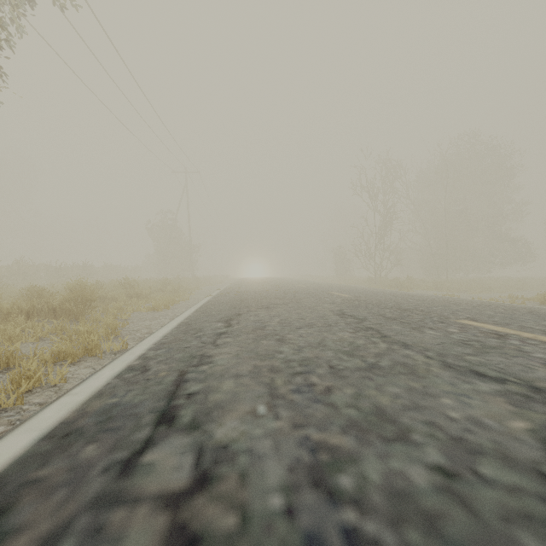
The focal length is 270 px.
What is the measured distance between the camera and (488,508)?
0.73 metres

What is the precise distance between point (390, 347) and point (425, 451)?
1318 mm

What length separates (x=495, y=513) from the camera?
71 centimetres

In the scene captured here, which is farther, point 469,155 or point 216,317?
point 469,155

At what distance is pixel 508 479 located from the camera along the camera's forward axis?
82 cm

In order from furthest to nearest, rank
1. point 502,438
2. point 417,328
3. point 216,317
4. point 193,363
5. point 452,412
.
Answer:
point 216,317, point 417,328, point 193,363, point 452,412, point 502,438

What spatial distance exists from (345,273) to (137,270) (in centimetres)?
2191

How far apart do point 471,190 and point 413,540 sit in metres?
33.7

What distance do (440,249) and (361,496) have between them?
89.4ft

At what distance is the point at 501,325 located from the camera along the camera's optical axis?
9.99 ft

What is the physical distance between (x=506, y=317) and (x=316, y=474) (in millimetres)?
4035

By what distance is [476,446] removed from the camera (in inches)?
38.5

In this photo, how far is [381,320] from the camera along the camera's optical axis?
3.43 m

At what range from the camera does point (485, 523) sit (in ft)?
2.26

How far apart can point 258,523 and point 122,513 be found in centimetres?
39

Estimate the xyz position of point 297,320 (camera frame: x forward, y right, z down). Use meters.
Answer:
(3.61, 0.32, 0.63)

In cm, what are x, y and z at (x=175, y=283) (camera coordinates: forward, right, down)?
(1468, -525, 57)

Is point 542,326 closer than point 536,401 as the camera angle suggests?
No

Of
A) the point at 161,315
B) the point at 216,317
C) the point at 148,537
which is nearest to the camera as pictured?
the point at 148,537

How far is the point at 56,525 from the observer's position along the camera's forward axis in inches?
29.2

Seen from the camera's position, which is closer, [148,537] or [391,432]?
[148,537]

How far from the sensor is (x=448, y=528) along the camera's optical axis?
679 millimetres
